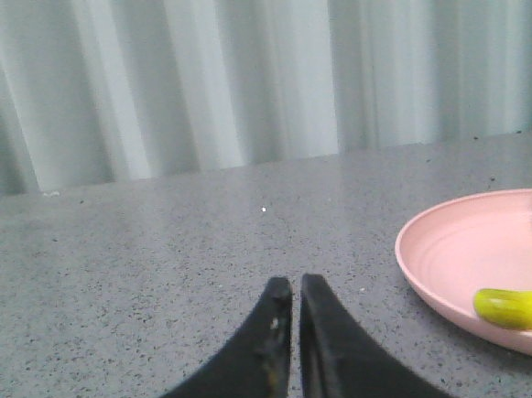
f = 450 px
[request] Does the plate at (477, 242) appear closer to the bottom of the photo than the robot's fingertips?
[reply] Nope.
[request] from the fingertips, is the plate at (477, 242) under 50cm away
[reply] Yep.
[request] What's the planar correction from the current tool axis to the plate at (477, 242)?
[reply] Right: 14.9cm, then down: 8.4cm.
